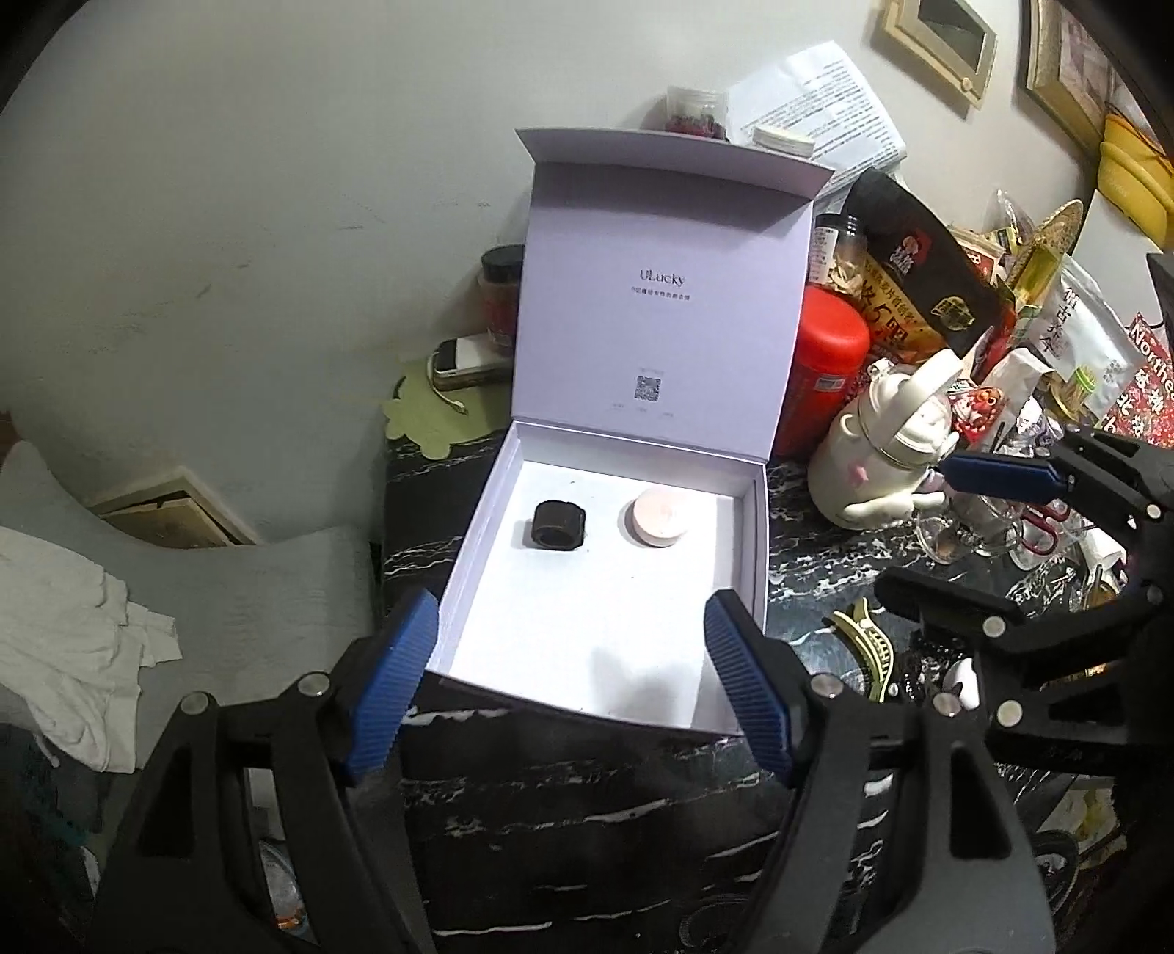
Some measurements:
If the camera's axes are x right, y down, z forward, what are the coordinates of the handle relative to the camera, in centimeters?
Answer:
(23.0, -4.7, 24.4)
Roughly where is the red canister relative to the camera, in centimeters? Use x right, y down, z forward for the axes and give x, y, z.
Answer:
(21.8, -8.6, 33.2)
